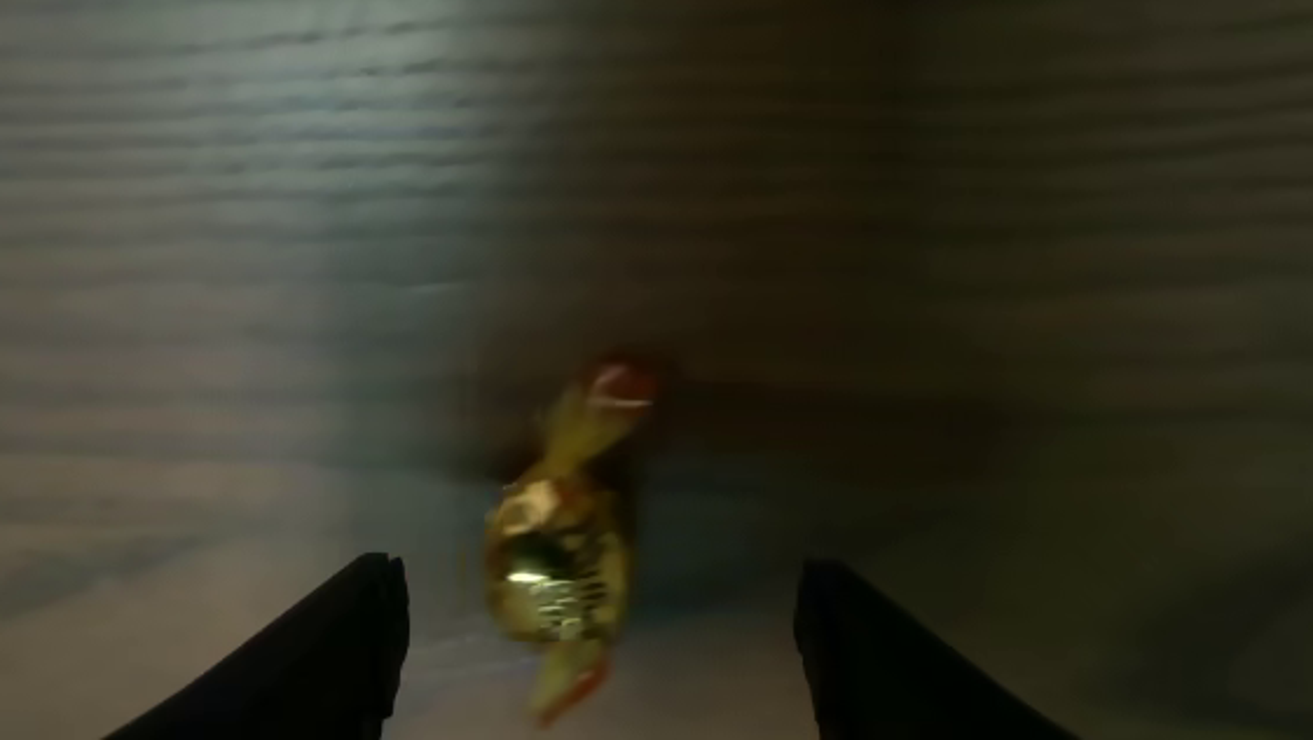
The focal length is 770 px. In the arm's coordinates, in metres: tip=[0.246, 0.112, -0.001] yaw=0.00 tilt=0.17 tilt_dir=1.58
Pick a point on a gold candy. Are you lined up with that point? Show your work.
Gold candy: pixel (558, 553)
Where the gripper would land: (614, 541)
Error right in the image: about -0.008 m
Error up in the image: about -0.001 m
Image right, in the arm's axes = (cos(yaw), sin(yaw)) = (cos(0.00), sin(0.00)) = (1.000, 0.000)
Image up, in the arm's axes = (-sin(yaw), cos(yaw)) = (0.000, 1.000)
Move = error right * image right + error up * image up = -0.008 * (1.000, 0.000) + (-0.001) * (0.000, 1.000) = (-0.008, -0.001) m
Target = tip + move = (0.246, 0.112) + (-0.008, -0.001) = (0.238, 0.111) m
Length of the move = sqrt((-0.008)^2 + (-0.001)^2) = 0.008 m
Lined up (within 0.02 m)? 0.008 < 0.02, so yes
